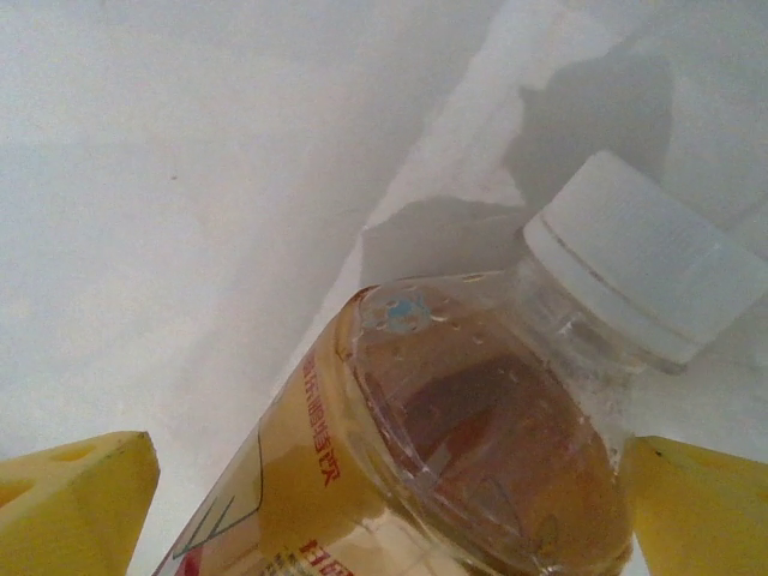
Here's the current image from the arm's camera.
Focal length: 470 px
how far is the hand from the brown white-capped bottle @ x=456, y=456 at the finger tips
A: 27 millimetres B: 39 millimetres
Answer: A
